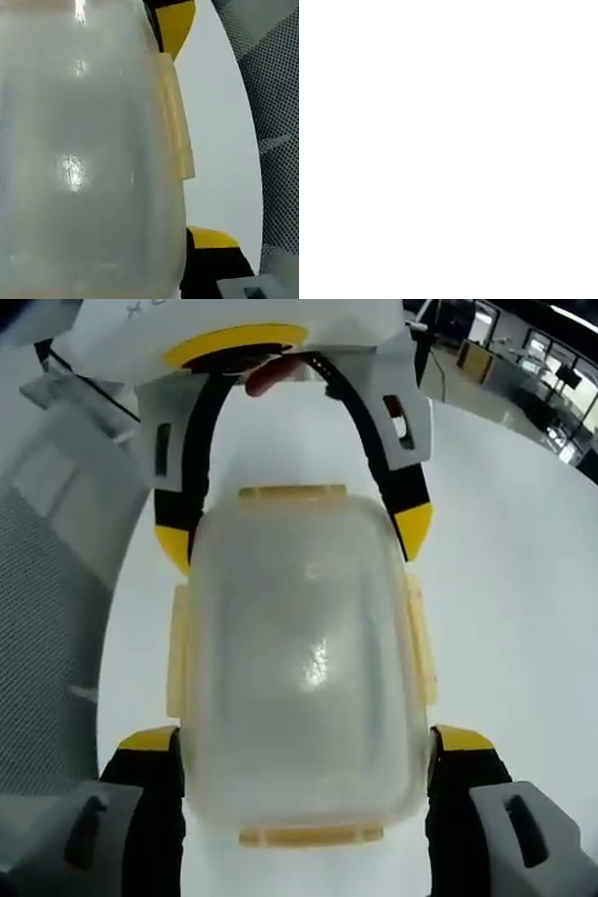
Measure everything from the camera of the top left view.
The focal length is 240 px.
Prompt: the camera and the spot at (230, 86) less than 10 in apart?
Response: yes

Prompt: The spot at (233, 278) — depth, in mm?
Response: approx. 76 mm

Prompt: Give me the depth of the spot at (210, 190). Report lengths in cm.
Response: approx. 18.2 cm

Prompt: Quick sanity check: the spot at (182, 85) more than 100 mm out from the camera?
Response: yes

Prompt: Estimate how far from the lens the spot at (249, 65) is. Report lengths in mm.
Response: approx. 258 mm

